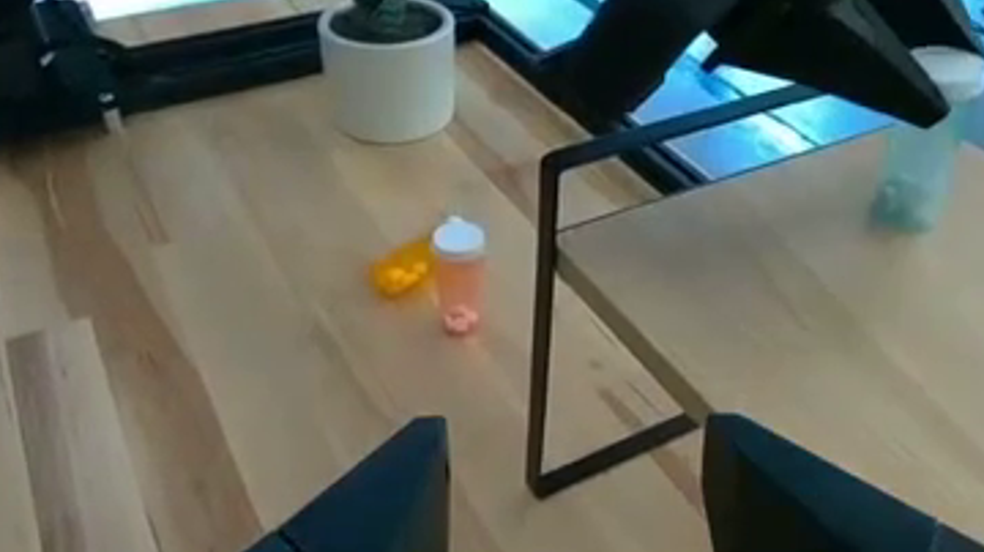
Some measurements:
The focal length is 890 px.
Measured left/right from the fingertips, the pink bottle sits 38 mm to the left.
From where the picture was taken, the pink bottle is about 460 mm away.
